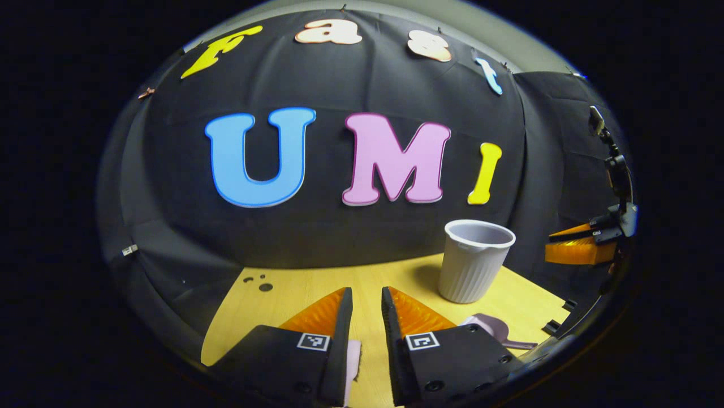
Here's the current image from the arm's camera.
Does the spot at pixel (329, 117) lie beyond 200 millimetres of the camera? yes
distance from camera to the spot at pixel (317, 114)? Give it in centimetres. The spot at pixel (317, 114) sits about 44.5 centimetres away.
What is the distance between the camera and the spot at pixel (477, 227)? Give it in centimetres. I'd say 54.4 centimetres.
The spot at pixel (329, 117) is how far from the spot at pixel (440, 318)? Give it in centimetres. About 54.6 centimetres, straight-line.
